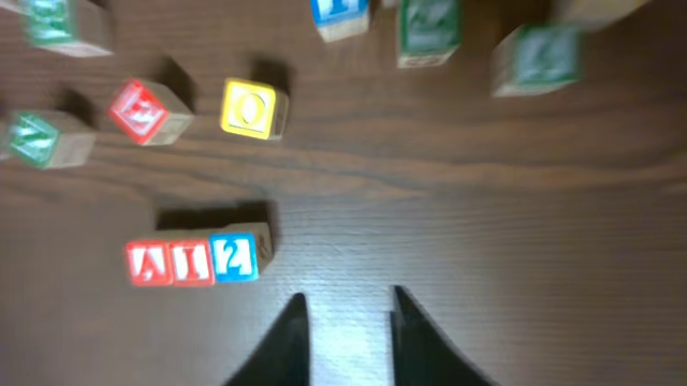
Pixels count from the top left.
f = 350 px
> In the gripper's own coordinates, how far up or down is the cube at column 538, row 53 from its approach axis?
The TCP, moving up or down in the tool frame to center on the cube at column 538, row 53, needs to go 0.062 m up.
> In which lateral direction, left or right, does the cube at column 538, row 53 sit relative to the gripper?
Right.
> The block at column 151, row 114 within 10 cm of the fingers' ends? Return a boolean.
false
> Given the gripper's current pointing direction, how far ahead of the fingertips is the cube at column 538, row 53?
The cube at column 538, row 53 is 0.124 m ahead.
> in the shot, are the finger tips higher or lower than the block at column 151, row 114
In the shot, the finger tips appear lower than the block at column 151, row 114.
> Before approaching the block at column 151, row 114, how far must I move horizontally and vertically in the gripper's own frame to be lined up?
It's 0.116 m to the left and 0.026 m up.
